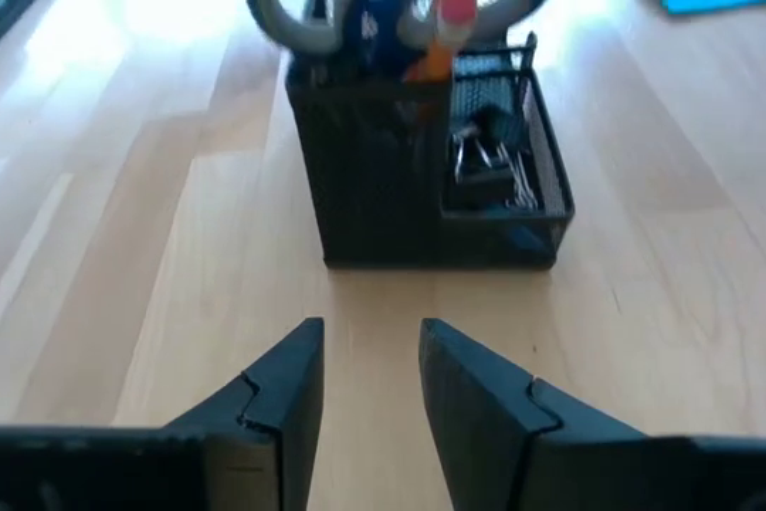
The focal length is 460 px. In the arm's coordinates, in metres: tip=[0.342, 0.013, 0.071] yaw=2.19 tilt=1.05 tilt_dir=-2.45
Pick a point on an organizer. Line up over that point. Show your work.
Organizer: pixel (429, 171)
Spot straight below the gripper: (389, 444)
Gap right in the picture ≈ 0.024 m
Gap up in the picture ≈ 0.082 m
Picture right, in the arm's axes = (cos(yaw), sin(yaw)) = (cos(2.19), sin(2.19)) = (-0.580, 0.814)
Picture up, in the arm's axes = (-sin(yaw), cos(yaw)) = (-0.814, -0.580)
Move = gap right * picture right + gap up * picture up = 0.024 * (-0.580, 0.814) + 0.082 * (-0.814, -0.580) = (-0.081, -0.028) m
Goal = tip + move = (0.342, 0.013) + (-0.081, -0.028) = (0.261, -0.015) m
Length of the move = sqrt((-0.081)^2 + (-0.028)^2) = 0.086 m
Lined up already (within 0.02 m)? 0.086 >= 0.02, so no
